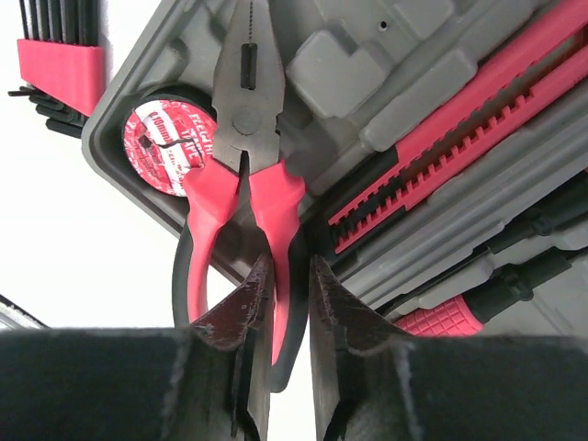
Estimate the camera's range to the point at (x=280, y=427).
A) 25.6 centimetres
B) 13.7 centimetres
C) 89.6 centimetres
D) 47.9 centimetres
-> A
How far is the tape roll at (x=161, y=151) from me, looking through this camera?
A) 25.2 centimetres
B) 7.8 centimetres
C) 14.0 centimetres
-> C
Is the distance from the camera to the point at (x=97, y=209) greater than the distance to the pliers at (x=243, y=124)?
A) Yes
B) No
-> A
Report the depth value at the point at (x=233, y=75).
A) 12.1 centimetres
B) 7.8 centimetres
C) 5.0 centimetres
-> A
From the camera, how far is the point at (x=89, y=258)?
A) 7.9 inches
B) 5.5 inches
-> A
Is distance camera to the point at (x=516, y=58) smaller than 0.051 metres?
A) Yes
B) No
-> B
